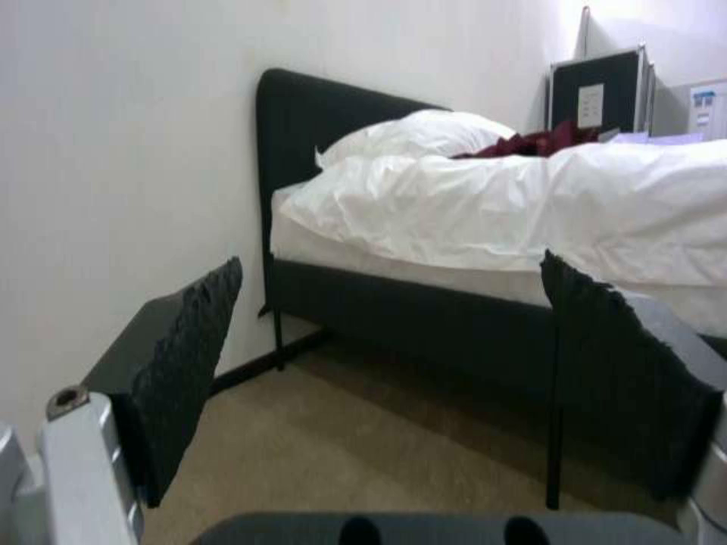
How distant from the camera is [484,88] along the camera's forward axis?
98.50 inches

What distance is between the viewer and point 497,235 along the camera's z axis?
2.420 ft

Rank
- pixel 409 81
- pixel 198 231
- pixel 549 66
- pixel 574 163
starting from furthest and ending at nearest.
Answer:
pixel 549 66, pixel 409 81, pixel 198 231, pixel 574 163

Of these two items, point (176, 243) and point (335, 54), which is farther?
point (335, 54)

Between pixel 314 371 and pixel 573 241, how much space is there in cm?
92.1

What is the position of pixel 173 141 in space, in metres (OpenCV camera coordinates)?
(-0.542, -0.282, 1.048)

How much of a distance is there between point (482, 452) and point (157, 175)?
101.7 cm

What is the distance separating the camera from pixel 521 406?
106.3cm

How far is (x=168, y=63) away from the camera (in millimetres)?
1019

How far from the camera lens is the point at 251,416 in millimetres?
1083

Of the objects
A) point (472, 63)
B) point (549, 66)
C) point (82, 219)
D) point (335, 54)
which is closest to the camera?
point (82, 219)

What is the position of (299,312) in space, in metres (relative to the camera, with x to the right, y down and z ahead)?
(-0.212, 0.094, 1.221)

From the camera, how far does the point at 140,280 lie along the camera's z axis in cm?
101.5

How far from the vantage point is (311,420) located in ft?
3.454

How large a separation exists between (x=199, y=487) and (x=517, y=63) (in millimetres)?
3056

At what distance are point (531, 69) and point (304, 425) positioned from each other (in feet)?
10.337

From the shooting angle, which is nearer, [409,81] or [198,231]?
[198,231]

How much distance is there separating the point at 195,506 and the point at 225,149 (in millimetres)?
769

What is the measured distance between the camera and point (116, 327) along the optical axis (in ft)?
3.218

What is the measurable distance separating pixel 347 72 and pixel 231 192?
65.5cm

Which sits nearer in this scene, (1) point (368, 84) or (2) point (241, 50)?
(2) point (241, 50)

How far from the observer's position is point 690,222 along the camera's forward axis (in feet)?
1.812

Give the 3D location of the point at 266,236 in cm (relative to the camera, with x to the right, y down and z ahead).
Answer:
(-34.1, -9.8, 129.4)
